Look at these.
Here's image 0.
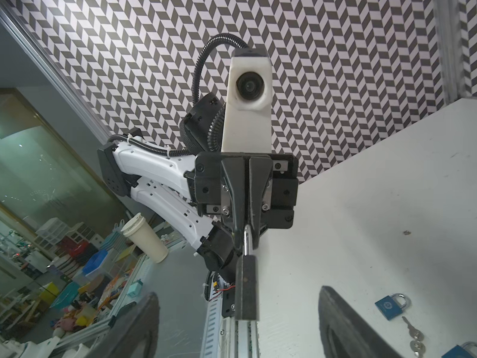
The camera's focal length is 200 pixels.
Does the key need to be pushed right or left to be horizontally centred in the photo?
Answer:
Left.
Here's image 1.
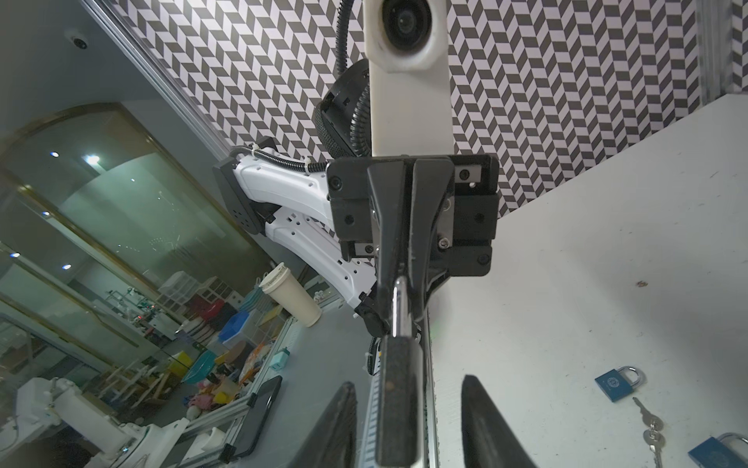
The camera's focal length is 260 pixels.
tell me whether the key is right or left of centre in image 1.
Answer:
Right.
